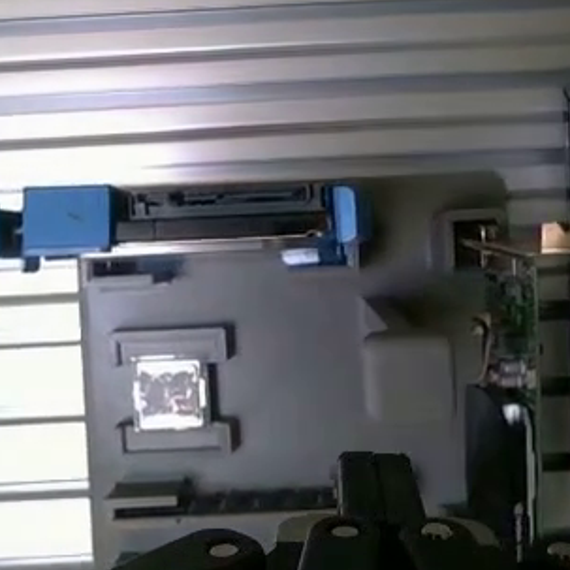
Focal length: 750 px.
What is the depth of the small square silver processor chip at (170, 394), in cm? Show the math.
Real size ≈ 3.5 cm
Edge pixels: (134, 394), (207, 394)
Size in pixels = 207 - 134 = 73 px
Depth = focal length · real size / size in pixels = 750 · 3.5 / 73 = 36.0 cm
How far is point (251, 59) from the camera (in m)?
0.377
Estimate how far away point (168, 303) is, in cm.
37.0
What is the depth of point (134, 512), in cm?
35.4
